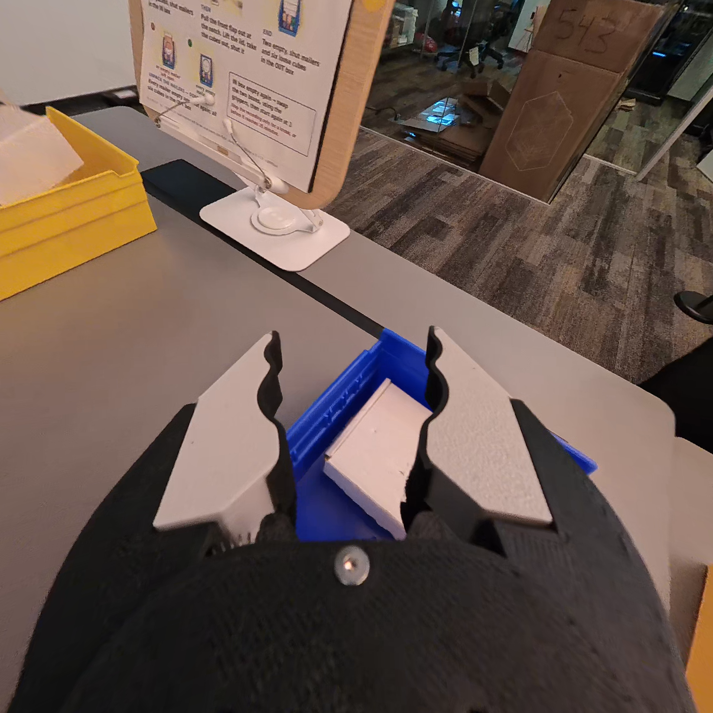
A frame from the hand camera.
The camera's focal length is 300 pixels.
need distance the blue bin at [335, 405] to the spot at pixel [488, 460]
In centimetres, please.
=> About 20.8 cm.
Which is the far one, the tall cardboard box at [559, 96] or the wooden board at [357, 111]?
=> The tall cardboard box.
What's the camera depth reading for the black strip at [315, 290] (centimetres)?
=> About 45.3 cm.
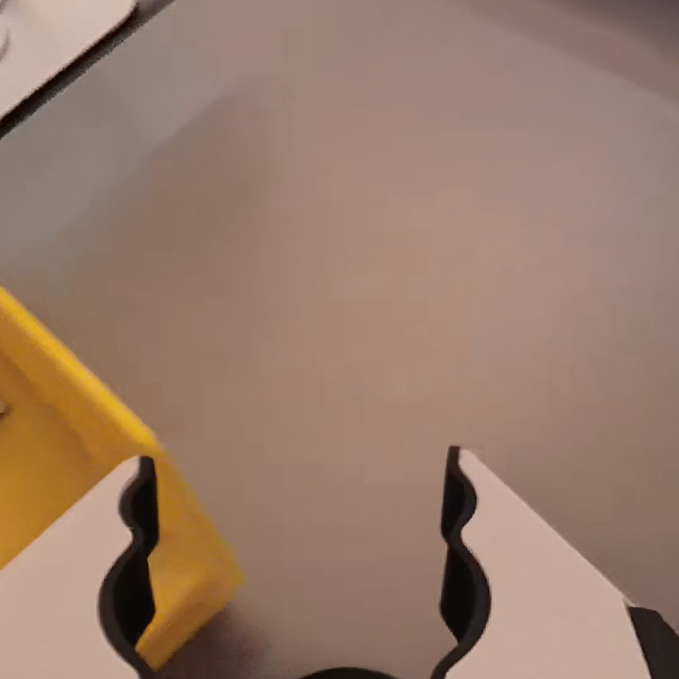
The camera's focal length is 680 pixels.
need distance the spot at pixel [569, 254] to the spot at pixel [257, 24]
In centimetres, please.
=> About 25.5 cm.
Which is the far one, the yellow bin at [46, 347] or the grey table at [592, 321]?
=> The grey table.
What's the camera depth reading for the spot at pixel [477, 362] (centimetres)?
=> About 30.2 cm.
